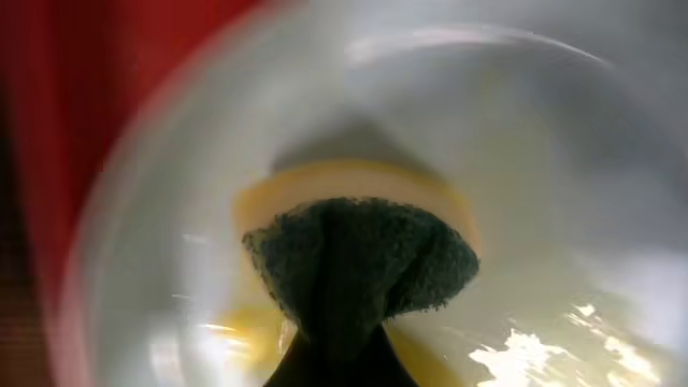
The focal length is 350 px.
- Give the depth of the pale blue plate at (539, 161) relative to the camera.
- 9.6 centimetres
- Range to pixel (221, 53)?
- 8.8 centimetres
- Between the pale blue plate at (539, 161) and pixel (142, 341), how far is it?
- 12.3 centimetres
